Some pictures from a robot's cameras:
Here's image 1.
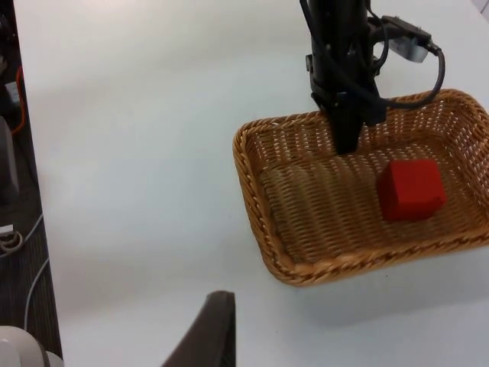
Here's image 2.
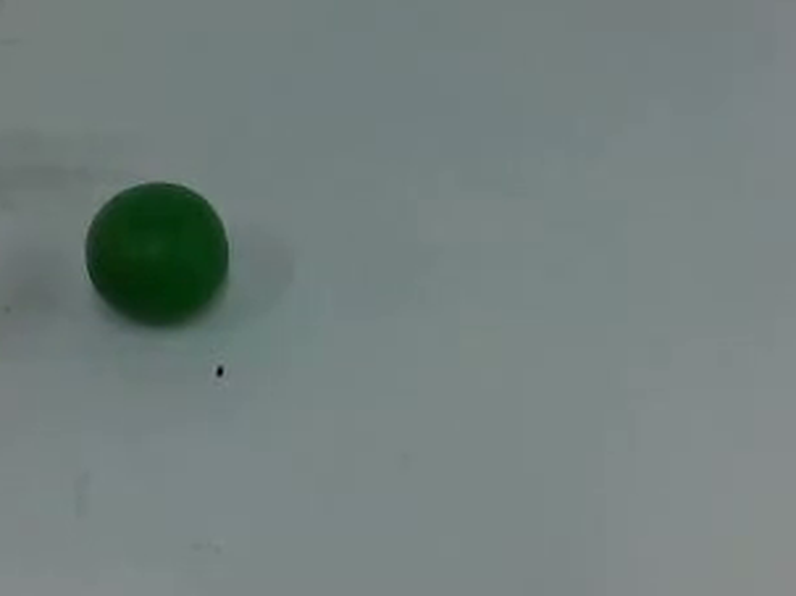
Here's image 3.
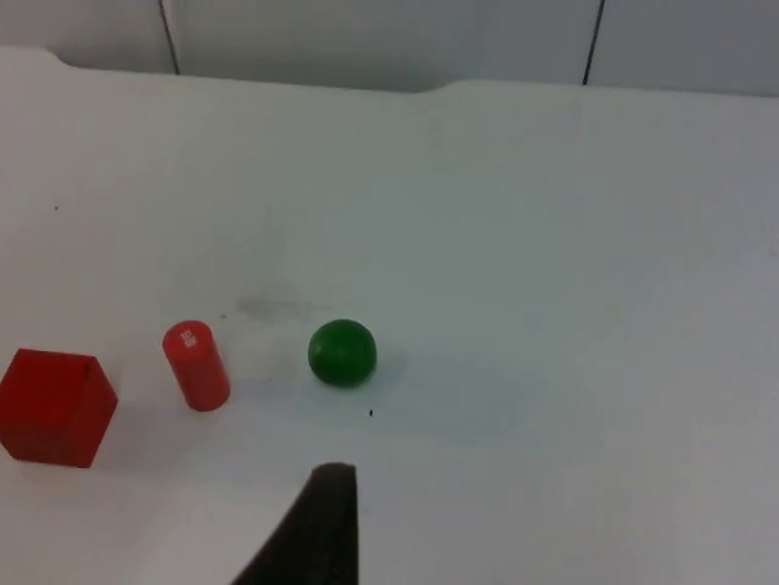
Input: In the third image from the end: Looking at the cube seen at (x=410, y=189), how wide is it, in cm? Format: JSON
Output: {"answer_cm": 6.9}
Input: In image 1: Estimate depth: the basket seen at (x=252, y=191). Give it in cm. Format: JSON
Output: {"answer_cm": 47.0}
